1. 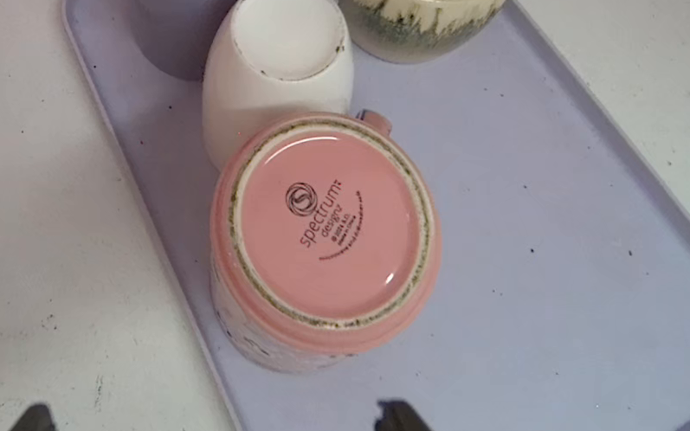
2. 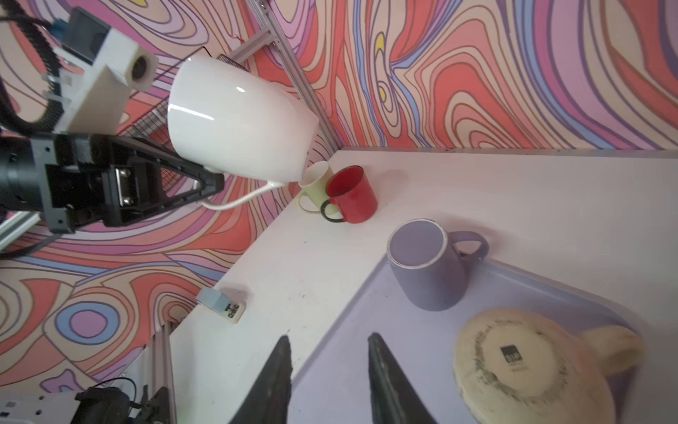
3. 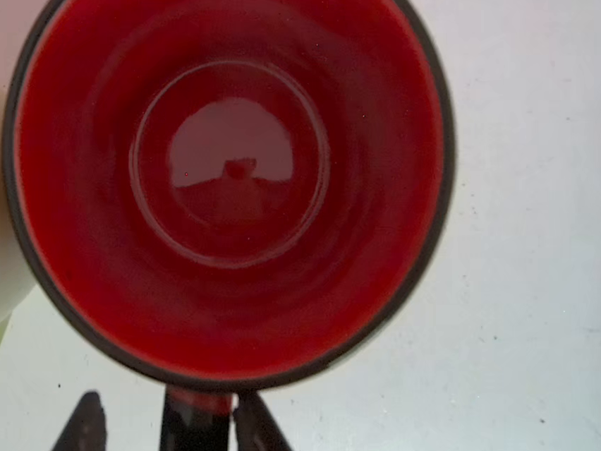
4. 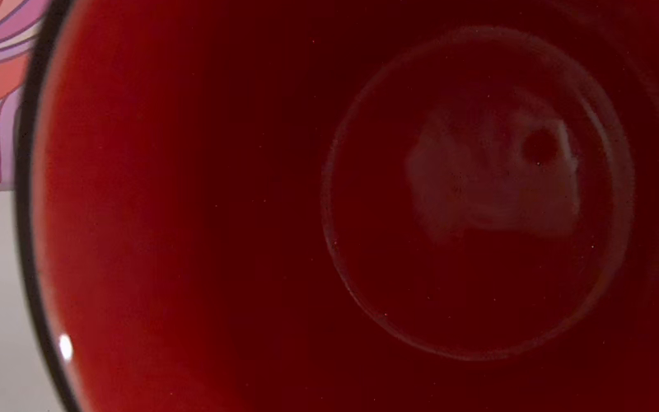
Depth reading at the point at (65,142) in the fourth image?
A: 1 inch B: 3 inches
B
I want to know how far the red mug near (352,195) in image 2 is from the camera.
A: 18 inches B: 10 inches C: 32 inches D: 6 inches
A
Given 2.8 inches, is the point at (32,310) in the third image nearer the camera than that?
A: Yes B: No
B
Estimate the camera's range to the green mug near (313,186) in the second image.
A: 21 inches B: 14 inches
A
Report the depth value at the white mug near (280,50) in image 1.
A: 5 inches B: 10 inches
B
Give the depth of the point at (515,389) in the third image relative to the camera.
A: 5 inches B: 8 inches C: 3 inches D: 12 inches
B
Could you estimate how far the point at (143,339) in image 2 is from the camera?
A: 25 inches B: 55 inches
A
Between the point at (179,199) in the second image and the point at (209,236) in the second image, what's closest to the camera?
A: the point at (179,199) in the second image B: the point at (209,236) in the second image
A
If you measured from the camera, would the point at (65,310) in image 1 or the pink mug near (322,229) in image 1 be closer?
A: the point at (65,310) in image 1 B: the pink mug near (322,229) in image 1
B
